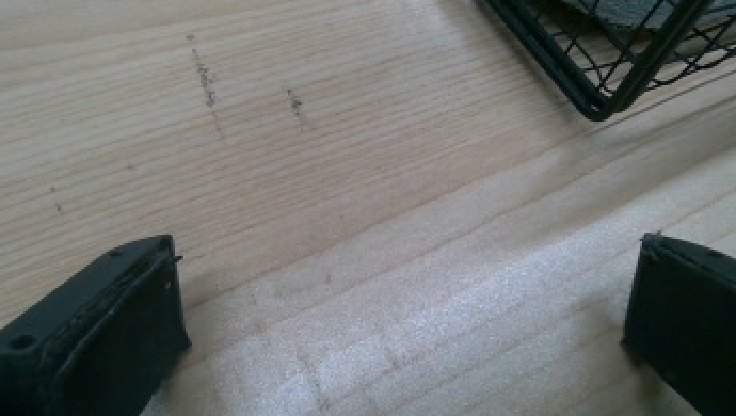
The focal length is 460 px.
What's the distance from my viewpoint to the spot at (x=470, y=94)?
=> The camera is 13.0 centimetres from the spot at (x=470, y=94).
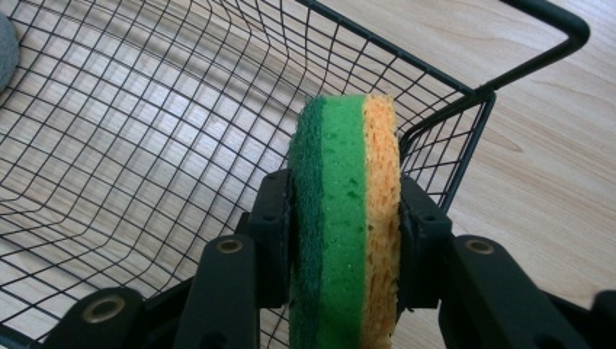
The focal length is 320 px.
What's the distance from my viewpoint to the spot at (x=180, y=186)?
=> The camera is 17.9 centimetres from the spot at (x=180, y=186).
